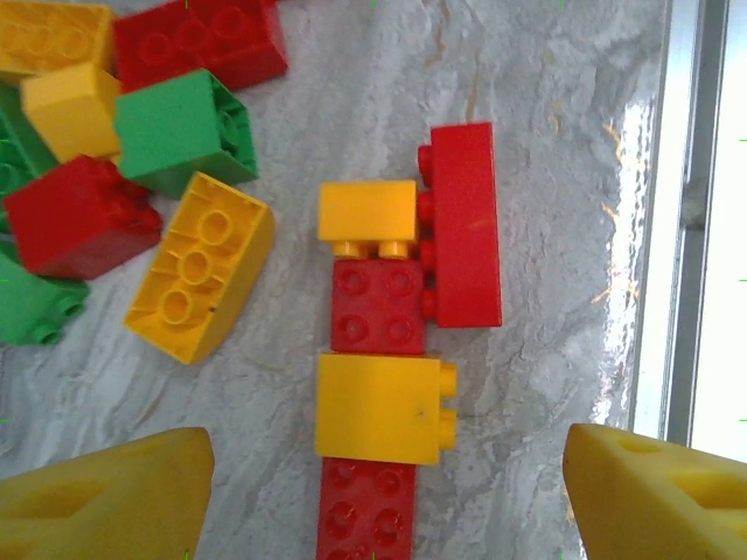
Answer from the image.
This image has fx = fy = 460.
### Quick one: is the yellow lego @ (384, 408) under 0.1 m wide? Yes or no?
Yes

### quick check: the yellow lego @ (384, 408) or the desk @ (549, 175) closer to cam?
yellow lego

